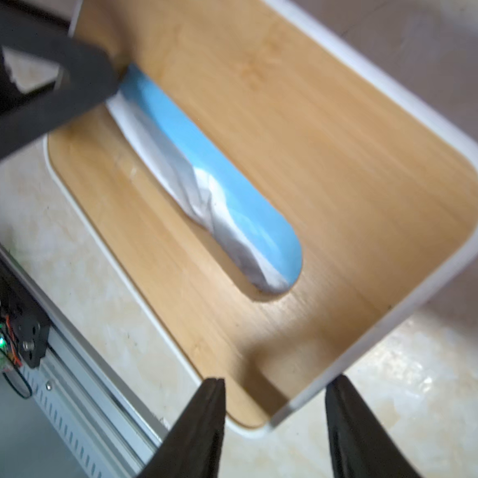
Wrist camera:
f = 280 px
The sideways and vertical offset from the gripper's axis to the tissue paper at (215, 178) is 2 centimetres to the left and 6 centimetres up.
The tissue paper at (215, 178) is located 8 centimetres from the end effector's fingertips.
